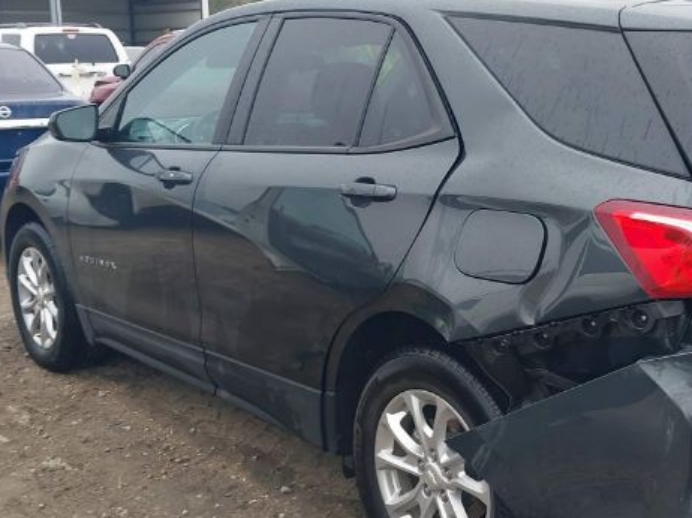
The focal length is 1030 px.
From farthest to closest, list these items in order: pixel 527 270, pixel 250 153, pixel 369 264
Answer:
pixel 250 153 > pixel 369 264 > pixel 527 270

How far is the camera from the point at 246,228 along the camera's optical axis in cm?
360

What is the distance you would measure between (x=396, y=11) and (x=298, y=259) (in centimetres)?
86

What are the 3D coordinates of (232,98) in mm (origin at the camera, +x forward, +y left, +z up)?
(3887, 414, 596)

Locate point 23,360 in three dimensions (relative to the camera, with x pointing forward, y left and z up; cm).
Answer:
(563, 169, -53)

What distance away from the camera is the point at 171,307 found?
4.13 metres

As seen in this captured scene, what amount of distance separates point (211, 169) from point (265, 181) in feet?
1.25

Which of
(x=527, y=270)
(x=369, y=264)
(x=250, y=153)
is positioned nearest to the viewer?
(x=527, y=270)

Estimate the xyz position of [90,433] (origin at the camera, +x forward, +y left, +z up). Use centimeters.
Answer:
(459, 110, -76)

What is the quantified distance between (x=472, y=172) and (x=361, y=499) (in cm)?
120

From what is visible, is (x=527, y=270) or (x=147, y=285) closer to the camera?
(x=527, y=270)

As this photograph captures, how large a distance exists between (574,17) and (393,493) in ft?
5.00

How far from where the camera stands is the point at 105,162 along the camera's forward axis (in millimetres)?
4583

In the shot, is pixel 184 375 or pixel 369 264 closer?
pixel 369 264

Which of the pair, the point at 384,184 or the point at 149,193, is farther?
the point at 149,193

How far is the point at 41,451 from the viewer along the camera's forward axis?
444cm

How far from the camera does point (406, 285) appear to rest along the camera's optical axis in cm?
291

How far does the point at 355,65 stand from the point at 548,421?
143cm

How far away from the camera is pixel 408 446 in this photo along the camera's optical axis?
3.07m

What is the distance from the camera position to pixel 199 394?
16.4ft

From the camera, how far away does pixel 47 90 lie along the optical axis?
8.29 meters

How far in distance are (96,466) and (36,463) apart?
0.26 metres

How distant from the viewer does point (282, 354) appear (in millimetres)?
3510
